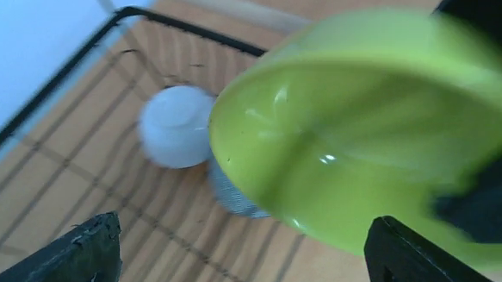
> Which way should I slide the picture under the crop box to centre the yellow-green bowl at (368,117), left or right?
Left
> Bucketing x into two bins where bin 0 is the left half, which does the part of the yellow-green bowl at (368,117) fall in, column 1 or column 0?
Column 1
